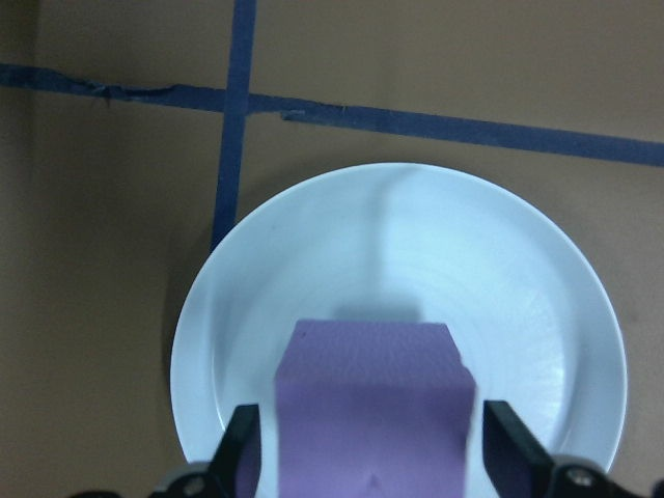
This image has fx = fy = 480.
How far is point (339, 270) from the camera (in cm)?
21.7
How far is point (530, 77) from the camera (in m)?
0.21
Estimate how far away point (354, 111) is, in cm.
21.9
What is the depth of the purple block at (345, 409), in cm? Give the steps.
Real size ~ 6.8 cm
Endpoints: (275, 409), (473, 409)
Size in pixels = 473 - 275 = 198 px
Depth = focal length * real size / size in pixels = 480 * 6.8 / 198 = 16.5 cm
